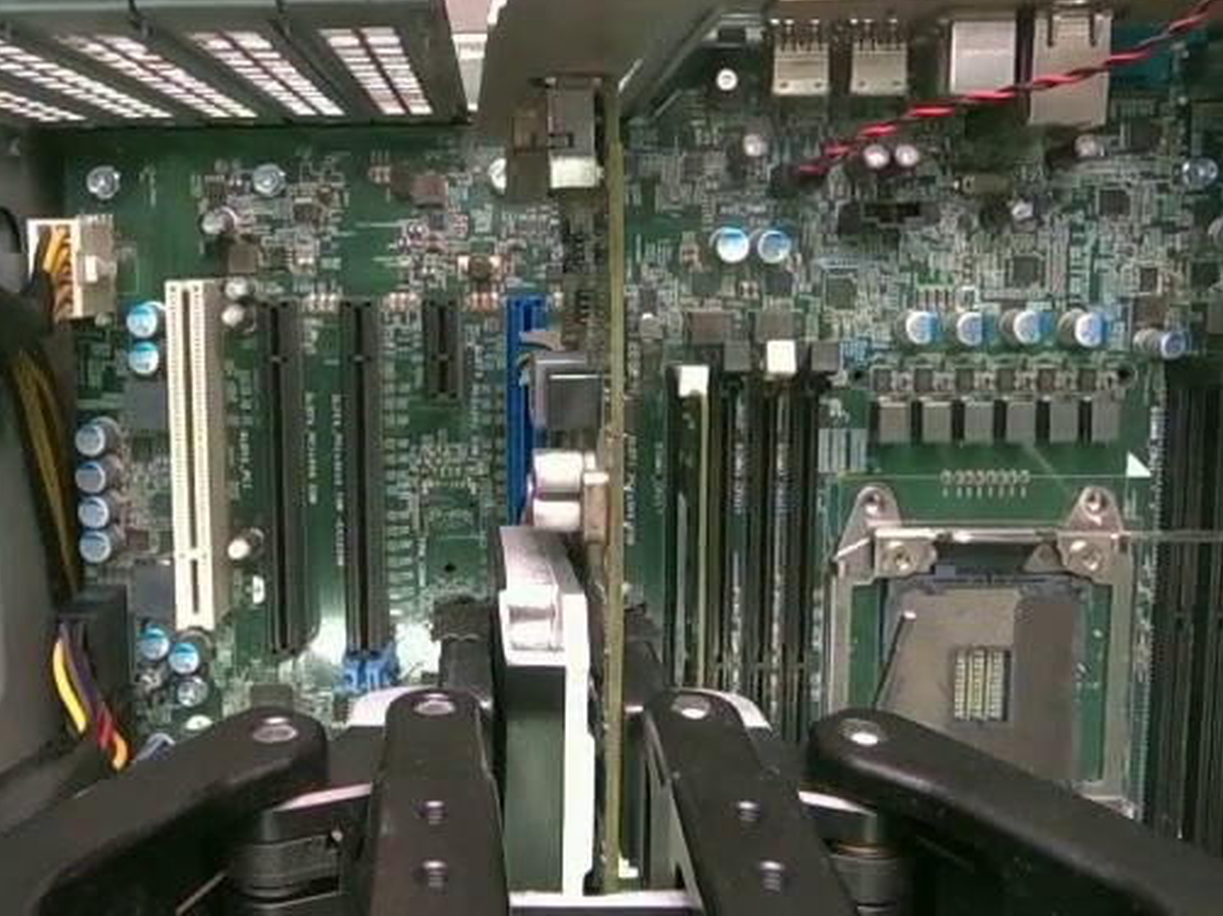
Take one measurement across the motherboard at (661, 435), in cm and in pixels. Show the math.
True span: about 27.3 cm
Endpoints: (79, 447), (1172, 425)
Apparent span = sqrt((1172 - 79)^2 + (447 - 425)^2) = 1093 px
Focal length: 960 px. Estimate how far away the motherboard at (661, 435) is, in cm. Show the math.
Distance from the camera = focal length * true span / apparent span = 960 * 27.3 / 1093 = 24.0 cm
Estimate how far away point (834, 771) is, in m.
0.097
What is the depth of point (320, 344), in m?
0.241
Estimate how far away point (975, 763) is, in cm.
9.5
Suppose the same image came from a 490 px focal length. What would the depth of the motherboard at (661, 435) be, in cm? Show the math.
Distance from the camera = focal length * true span / apparent span = 490 * 27.3 / 1093 = 12.2 cm
